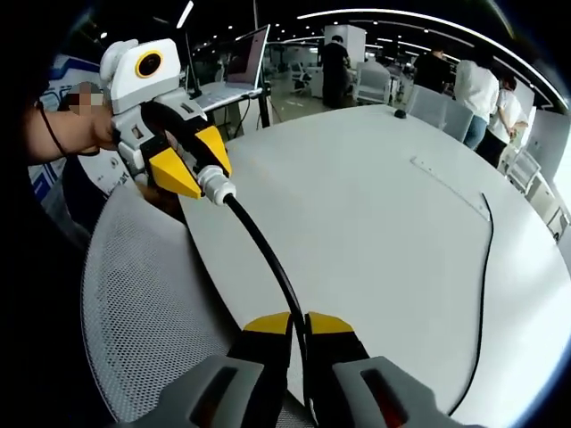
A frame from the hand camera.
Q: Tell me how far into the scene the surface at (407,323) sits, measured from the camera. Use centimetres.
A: 20cm.
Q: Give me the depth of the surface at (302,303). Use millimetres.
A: 235mm.
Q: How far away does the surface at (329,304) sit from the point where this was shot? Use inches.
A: 9in.
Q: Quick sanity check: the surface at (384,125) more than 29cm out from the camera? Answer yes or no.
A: Yes.
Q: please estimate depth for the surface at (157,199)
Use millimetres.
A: 694mm.
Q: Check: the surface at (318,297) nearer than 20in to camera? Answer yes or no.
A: Yes.
